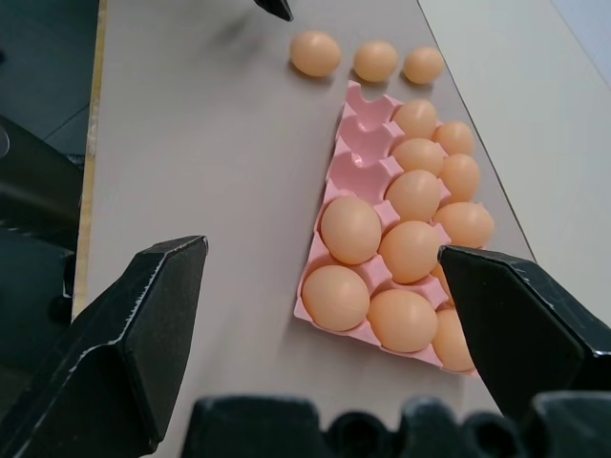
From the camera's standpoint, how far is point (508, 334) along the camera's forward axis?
0.241ft

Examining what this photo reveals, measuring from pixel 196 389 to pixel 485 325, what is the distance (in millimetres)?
166

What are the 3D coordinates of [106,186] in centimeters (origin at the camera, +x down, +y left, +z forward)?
(-2.7, 12.5, 24.2)

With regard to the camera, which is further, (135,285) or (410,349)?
(410,349)

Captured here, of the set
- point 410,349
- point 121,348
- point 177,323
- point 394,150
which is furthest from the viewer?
point 394,150

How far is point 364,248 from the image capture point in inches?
9.44

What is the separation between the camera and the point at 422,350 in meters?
0.233

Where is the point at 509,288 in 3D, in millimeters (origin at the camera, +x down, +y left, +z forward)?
(12, -40, 72)

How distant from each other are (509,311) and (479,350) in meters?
0.017

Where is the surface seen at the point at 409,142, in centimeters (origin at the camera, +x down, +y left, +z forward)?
(-7.1, -8.9, 30.9)

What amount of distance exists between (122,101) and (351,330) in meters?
0.232

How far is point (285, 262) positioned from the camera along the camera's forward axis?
26.3 centimetres

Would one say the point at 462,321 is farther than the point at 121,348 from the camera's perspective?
Yes

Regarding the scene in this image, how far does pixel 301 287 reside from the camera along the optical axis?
23.8 centimetres

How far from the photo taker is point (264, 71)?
0.345 m

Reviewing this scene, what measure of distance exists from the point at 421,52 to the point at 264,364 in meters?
0.339

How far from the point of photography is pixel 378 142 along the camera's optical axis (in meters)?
0.322

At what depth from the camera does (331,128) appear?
34.7 cm

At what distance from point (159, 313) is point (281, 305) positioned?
0.593 ft

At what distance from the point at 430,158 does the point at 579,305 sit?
25.4cm

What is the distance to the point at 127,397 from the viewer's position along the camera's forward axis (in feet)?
0.201

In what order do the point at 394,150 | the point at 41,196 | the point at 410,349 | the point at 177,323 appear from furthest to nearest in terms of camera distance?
1. the point at 41,196
2. the point at 394,150
3. the point at 410,349
4. the point at 177,323
